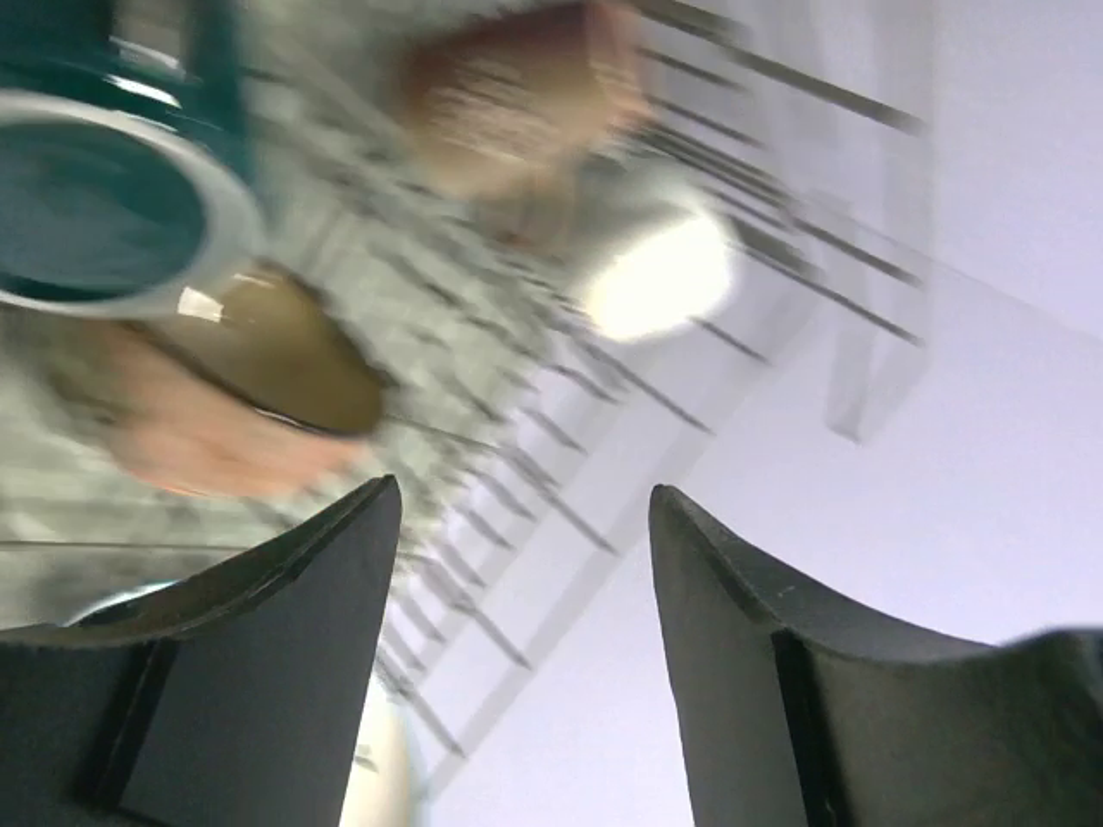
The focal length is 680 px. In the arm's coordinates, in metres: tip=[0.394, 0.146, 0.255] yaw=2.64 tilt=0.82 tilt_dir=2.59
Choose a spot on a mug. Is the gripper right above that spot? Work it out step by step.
Mug: at (128, 180)
Spot straight below the gripper: (64, 108)
Error right in the image ≈ -0.021 m, after correcting for the viewing angle (in raw pixels, the point is right of the landing spot)
Error up in the image ≈ 0.044 m, after correcting for the viewing angle (in raw pixels, the point is below the landing spot)
Image right, in the arm's axes = (cos(yaw), sin(yaw)) = (cos(2.64), sin(2.64)) = (-0.877, 0.481)
Image up, in the arm's axes = (-sin(yaw), cos(yaw)) = (-0.481, -0.877)
Move = error right * image right + error up * image up = -0.021 * (-0.877, 0.481) + 0.044 * (-0.481, -0.877) = (-0.003, -0.049) m
Target = tip + move = (0.394, 0.146) + (-0.003, -0.049) = (0.391, 0.097) m
Length of the move = sqrt((-0.003)^2 + (-0.049)^2) = 0.049 m
Lined up (within 0.02 m)? 0.049 >= 0.02, so no
